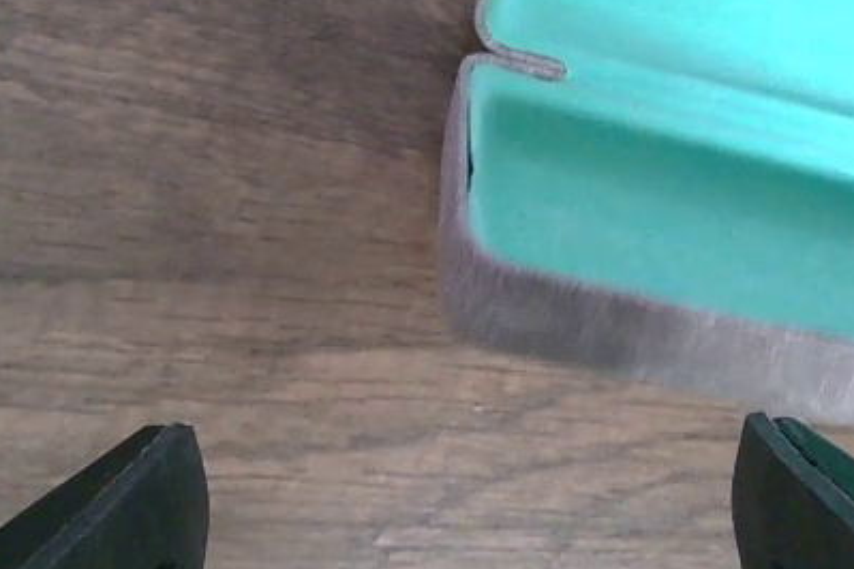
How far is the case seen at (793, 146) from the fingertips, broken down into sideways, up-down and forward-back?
6.7 cm to the right, 0.3 cm up and 8.7 cm forward
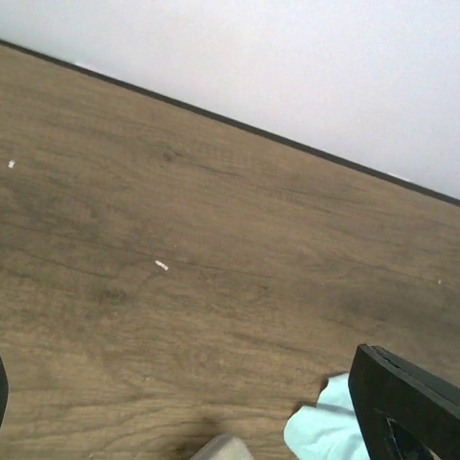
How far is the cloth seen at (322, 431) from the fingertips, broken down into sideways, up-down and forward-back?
14.3 cm to the right, 25.9 cm down and 17.8 cm forward
